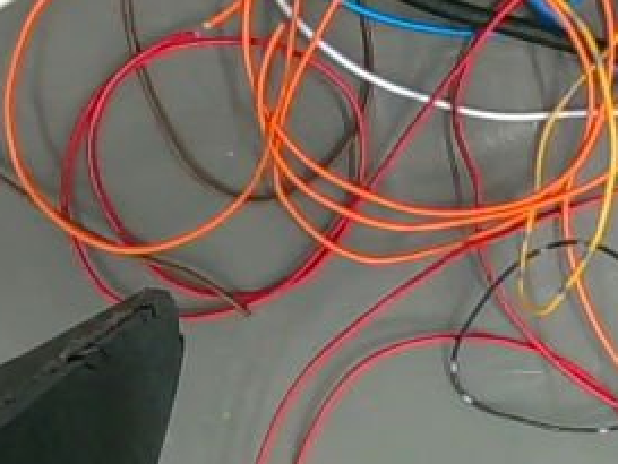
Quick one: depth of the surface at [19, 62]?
about 24.0 centimeters
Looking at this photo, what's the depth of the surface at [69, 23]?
about 24.0 centimeters
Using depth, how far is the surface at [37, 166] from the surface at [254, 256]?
about 6.3 centimeters
